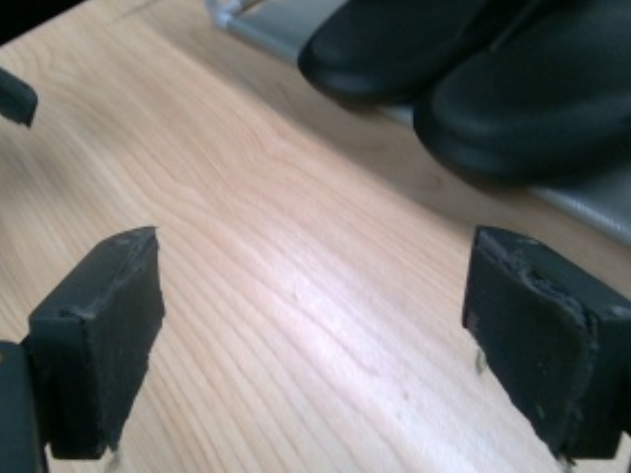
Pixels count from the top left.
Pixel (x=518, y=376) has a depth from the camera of 87 mm.
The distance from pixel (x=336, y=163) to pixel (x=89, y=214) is 149 mm.
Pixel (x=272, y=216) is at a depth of 256 mm.
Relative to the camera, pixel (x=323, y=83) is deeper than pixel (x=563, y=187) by 40 mm.
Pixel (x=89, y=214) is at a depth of 278 mm.
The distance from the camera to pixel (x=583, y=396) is 73 mm.
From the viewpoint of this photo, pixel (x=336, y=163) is 273 mm away.
